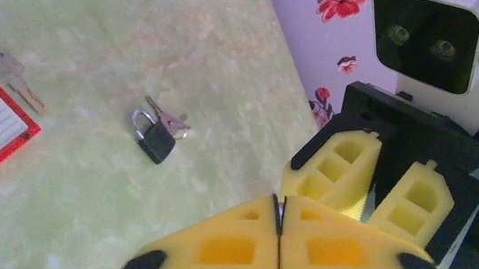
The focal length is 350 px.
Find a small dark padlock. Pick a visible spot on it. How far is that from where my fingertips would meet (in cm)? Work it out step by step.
Where the fingertips would meet: at (280, 193), depth ≈ 9.5 cm
Small dark padlock: at (157, 142), depth ≈ 32.8 cm
Ahead = object depth − fingertip depth = 32.8 − 9.5 = 23.3 cm
Right of the fingertips ≈ -11.2 cm
Down from the fingertips ≈ 2.5 cm
Total distance = √(ahead² + right² + down²) = √(23.3² + (-11.2)² + 2.5²) = 26.0 cm
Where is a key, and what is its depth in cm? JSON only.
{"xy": [5, 69], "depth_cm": 24.3}
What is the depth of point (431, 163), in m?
0.135
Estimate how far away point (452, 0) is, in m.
0.116
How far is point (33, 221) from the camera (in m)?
0.226
